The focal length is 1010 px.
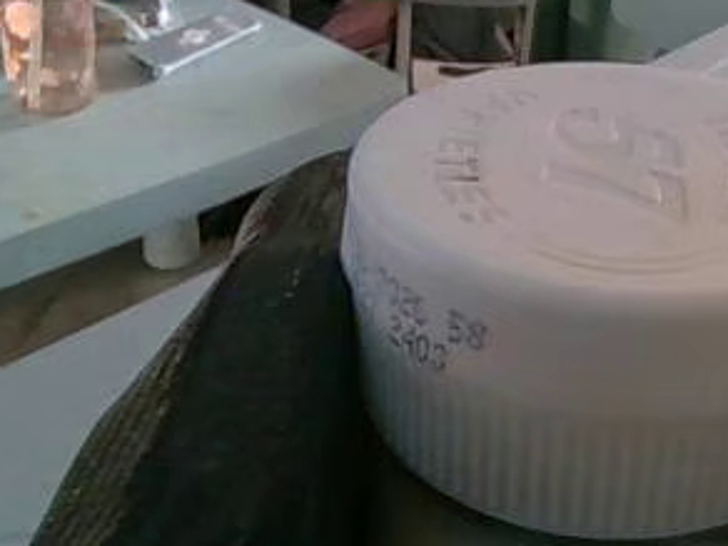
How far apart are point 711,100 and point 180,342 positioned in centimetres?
4.4

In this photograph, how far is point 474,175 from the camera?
0.217 ft

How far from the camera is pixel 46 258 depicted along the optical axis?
0.81 m

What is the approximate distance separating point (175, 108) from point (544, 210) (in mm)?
932

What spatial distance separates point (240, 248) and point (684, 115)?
3.5cm

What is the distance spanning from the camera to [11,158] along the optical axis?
88.5 cm

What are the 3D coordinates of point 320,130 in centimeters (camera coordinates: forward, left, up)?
(95.6, 4.0, 13.4)

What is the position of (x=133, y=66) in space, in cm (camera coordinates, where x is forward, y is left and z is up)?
(103.1, 22.7, 20.8)

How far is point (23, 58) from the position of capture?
0.93m

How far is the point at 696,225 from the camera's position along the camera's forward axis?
60 millimetres

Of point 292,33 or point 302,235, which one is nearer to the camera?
point 302,235

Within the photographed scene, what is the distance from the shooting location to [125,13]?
104.1cm

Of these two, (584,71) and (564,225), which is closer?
(564,225)

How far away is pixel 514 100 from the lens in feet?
0.26

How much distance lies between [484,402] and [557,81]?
33mm

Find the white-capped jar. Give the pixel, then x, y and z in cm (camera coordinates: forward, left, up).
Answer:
(614,295), at (5.5, -1.4, -0.1)

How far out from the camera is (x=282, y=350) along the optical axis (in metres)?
0.06
